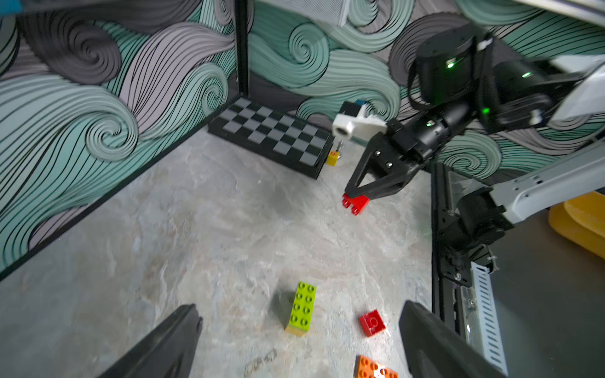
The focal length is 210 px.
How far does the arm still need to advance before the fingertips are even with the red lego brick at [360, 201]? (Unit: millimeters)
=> 196 millimeters
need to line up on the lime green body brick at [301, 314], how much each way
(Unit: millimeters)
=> Right 5 millimeters; down 224 millimeters
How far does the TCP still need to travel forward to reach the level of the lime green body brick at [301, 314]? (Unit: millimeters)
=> 156 millimeters
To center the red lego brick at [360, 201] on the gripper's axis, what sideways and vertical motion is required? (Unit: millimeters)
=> Right 86 millimeters; down 56 millimeters
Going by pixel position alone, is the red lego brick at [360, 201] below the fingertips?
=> No
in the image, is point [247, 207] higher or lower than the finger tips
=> Higher
